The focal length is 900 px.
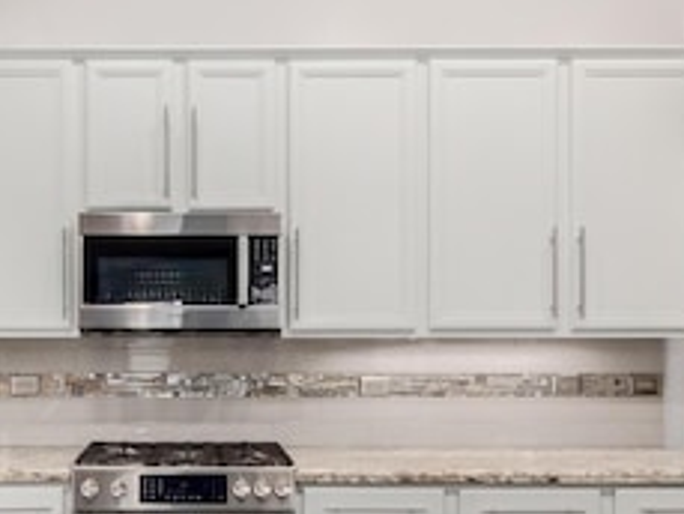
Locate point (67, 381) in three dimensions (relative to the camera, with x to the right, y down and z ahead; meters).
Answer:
(-1.16, 0.52, 3.63)

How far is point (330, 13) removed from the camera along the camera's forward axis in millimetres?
3921

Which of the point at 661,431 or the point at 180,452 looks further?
the point at 661,431

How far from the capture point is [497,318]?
3.64 m

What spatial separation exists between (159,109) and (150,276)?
65cm

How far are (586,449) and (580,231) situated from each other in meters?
0.93

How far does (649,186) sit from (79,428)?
8.07 ft

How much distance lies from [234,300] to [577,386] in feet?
5.05

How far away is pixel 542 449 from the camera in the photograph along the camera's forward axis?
389 centimetres

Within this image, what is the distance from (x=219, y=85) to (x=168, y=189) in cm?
45

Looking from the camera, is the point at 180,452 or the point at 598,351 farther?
the point at 598,351

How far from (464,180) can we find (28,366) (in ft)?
6.28

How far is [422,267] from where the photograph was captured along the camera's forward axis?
360 centimetres

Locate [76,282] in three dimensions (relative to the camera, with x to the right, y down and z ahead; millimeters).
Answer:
(-1025, 98, 3337)

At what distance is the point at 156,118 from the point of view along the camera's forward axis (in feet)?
11.4

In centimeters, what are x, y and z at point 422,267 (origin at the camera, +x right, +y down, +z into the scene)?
(29, 5, 360)

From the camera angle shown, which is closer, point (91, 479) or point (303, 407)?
point (91, 479)

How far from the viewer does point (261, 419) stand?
12.3 feet

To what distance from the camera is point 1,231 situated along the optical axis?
10.9 feet

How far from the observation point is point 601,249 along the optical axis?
12.2 ft

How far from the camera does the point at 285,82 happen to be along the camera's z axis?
3.57 m
